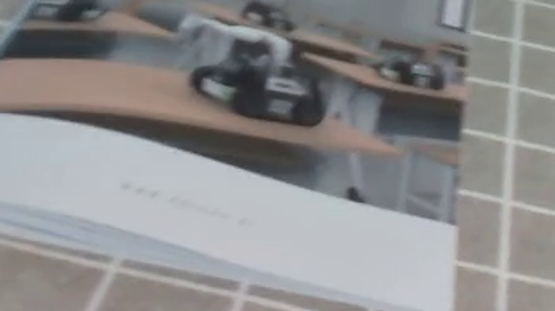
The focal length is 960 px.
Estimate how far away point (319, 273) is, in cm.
36.0
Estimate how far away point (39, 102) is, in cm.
39.7
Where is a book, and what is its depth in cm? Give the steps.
Pixel: (225, 94)
Edge pixels: (15, 26), (461, 116)
Span in the image = √((461 - 15)² + (116 - 26)²) = 455 px
Real span ≈ 20.6 cm
Distance = focal length · real span / span in the image = 960 · 20.6 / 455 = 43.5 cm
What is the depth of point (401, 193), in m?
0.399
